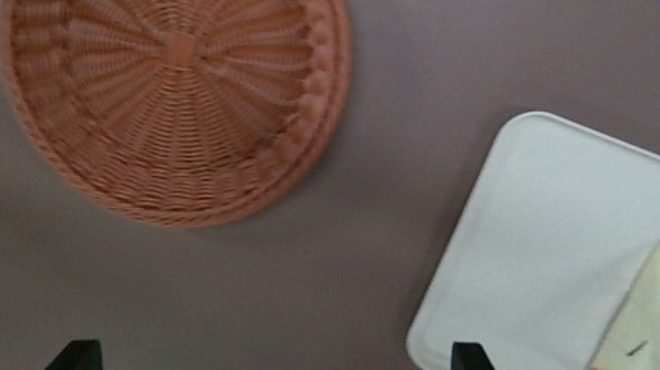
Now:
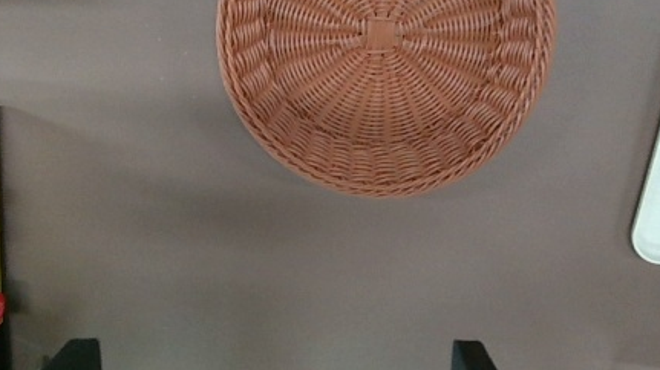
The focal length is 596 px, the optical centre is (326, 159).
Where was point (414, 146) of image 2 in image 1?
[197, 176]
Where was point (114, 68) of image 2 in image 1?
out of view
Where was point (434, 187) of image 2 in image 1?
[193, 224]
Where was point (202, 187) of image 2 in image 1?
out of view
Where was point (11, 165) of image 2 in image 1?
out of view
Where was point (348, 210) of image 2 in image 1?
[121, 228]
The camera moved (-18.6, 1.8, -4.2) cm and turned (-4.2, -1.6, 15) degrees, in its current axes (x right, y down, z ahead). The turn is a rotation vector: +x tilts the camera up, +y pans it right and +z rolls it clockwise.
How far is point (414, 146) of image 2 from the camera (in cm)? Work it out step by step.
In image 1: (197, 176)
Lens distortion: small
Without the rotation = (197, 176) rotated by (4.2, 1.6, -15) degrees = (217, 163)
Parallax in x = 217 − 414 = -197 px
Pixels from centre = 217 − 326 = -109 px
Depth = (focal length × move right − pixels from centre × move ahead) / parallax = (596 × (-18.6) − (-109) × (-4.2)) / (-197) = (-11085.6 − 457.8) / (-197) = -11543.4 / (-197) = 58.6 cm
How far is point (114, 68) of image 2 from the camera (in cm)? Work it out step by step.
In image 1: out of view, so can't triangulate
Estimated depth ≈ 59.2 cm
